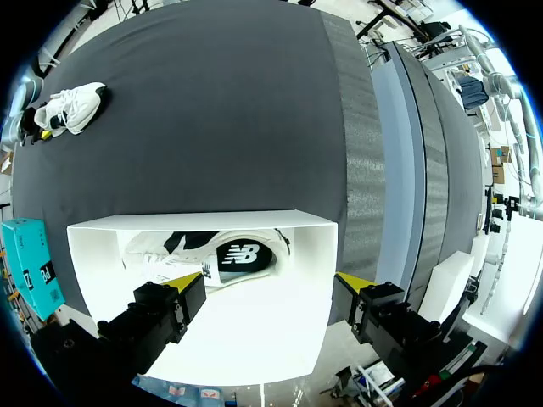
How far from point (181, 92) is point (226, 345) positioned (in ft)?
1.791

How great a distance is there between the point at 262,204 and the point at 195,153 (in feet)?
0.497

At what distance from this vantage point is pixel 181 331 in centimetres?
6.7

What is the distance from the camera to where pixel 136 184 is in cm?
26.8

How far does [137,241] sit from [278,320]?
332mm

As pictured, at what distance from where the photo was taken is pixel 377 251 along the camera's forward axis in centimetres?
39.5

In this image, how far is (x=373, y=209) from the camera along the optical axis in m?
0.373

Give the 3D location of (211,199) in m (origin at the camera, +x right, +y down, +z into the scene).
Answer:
(-0.101, -0.014, 0.300)

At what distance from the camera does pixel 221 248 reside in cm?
26.7

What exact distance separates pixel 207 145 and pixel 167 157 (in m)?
0.078

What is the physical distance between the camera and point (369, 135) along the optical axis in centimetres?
35.5

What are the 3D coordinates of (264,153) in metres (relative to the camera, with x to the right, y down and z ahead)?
(-0.010, -0.097, 0.311)

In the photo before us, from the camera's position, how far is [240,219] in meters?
0.241

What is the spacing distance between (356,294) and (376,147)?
0.406 meters

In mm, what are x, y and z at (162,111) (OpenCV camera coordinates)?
(-207, -185, 262)

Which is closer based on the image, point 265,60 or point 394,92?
point 265,60

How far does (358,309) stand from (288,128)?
317mm

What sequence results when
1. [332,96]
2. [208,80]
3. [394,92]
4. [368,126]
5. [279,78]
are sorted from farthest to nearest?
[394,92]
[368,126]
[332,96]
[279,78]
[208,80]

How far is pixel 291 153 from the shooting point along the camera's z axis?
321 mm

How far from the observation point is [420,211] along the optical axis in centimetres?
46.0

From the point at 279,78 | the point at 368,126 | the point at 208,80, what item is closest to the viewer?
the point at 208,80

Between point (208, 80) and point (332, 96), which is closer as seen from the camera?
point (208, 80)
